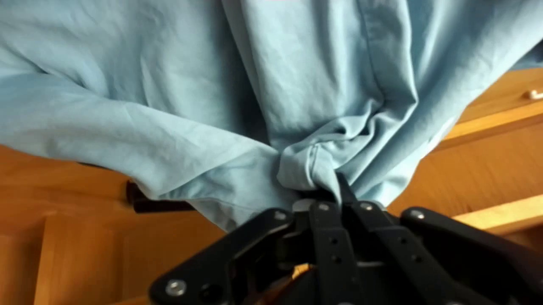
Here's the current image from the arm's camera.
Operator: What's the range from the camera to the cloth @ (297, 76)? A rough figure will do.
Robot: Depth: 16 centimeters.
Operator: In this picture, how far from the camera is pixel (331, 37)? A rough figure will do.
Robot: It's roughly 15 centimeters from the lens.
Operator: How far is pixel (493, 29) from where the picture was taken? A rough figure will do.
Robot: Estimated at 14 centimeters.
